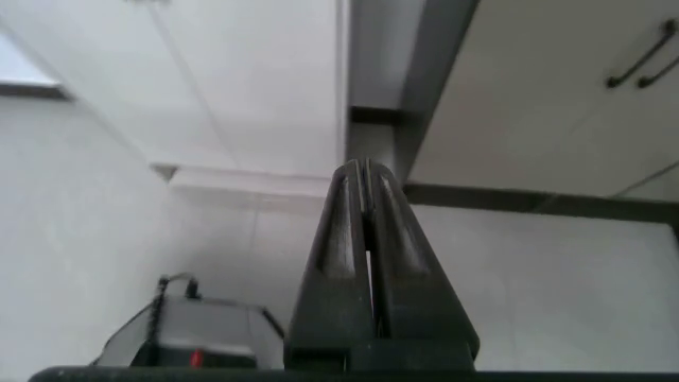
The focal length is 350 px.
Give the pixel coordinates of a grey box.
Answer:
[196, 334]

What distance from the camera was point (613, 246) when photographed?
1114mm

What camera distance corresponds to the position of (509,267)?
3.621ft

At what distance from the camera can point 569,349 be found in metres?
1.04

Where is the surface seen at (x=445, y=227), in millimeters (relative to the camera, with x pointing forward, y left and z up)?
(1138, -352, -125)

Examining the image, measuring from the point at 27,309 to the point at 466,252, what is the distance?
131.4 centimetres

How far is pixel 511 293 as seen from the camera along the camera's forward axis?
1083 millimetres

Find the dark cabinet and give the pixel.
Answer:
(552,96)

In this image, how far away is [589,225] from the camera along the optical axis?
113.2 cm

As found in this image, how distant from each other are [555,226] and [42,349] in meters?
1.57

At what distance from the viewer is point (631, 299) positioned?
1.07 metres

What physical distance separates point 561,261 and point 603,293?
15.1cm

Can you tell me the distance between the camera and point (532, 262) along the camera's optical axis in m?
1.11

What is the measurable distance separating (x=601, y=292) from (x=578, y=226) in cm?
21.2

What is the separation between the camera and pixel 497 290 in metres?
1.09

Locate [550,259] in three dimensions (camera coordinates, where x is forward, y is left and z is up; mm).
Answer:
(1109, -684, -226)
